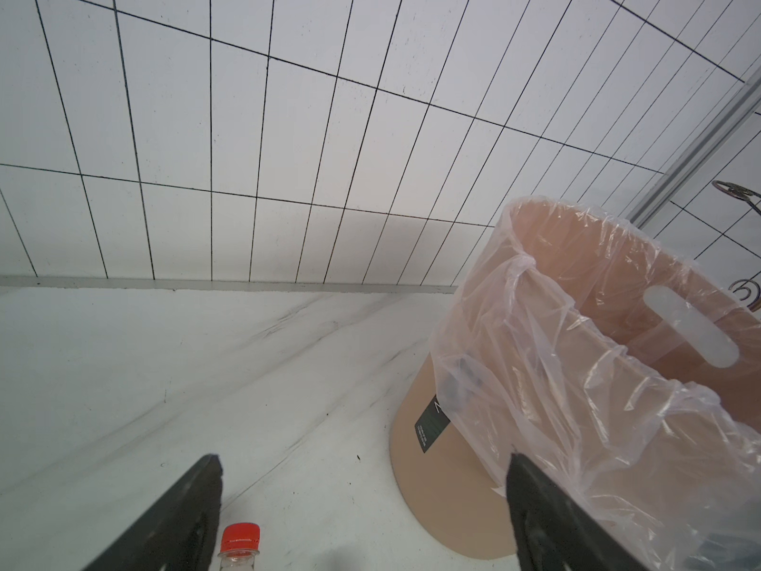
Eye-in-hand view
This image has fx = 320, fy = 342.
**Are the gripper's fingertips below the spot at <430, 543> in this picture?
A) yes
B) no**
B

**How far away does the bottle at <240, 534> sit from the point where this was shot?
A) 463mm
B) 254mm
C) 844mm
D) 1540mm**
B

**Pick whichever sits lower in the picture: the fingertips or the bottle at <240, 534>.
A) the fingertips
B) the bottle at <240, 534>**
B

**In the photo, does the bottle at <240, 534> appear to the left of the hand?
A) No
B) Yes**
B

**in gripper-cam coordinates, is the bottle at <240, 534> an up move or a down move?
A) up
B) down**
B

